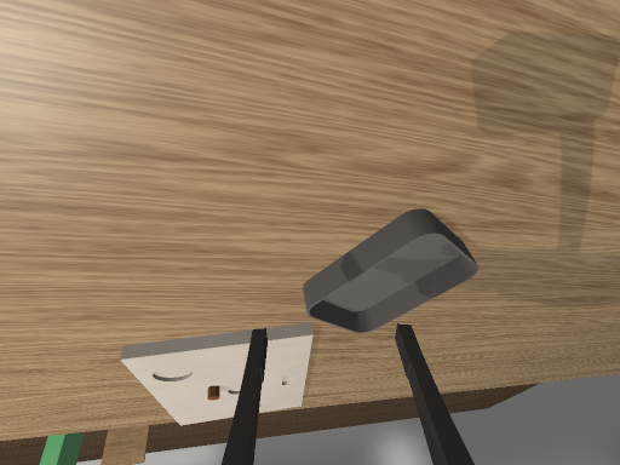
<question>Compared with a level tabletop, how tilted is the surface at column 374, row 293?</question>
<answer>0 deg</answer>
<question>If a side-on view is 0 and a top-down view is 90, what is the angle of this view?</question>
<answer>41 deg</answer>
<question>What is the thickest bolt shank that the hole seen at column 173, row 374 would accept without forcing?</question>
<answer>3.4cm</answer>
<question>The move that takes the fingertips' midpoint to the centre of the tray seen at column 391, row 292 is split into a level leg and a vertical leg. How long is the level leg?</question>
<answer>8.7cm</answer>
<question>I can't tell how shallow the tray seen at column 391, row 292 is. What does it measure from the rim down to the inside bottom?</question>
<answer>1.9cm</answer>
